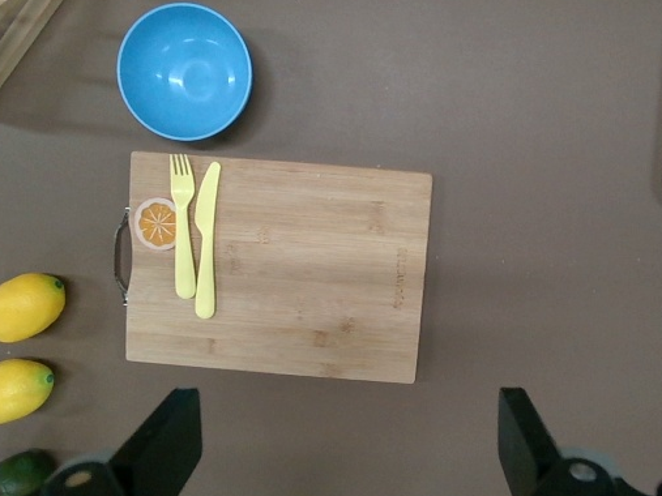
Operator: From the camera's view, is it untrue that the orange at pixel (157, 212) is not to the right of the dark green fruit at pixel (20, 475)?
Robot: yes
Operator: Measuring distance in pixels from the image's bottom edge, which of the orange at pixel (157, 212) or the dark green fruit at pixel (20, 475) is farther?
Robot: the orange
Operator: Would a robot that believes the dark green fruit at pixel (20, 475) is further left than the orange at pixel (157, 212) in this view be mistaken?
Robot: no
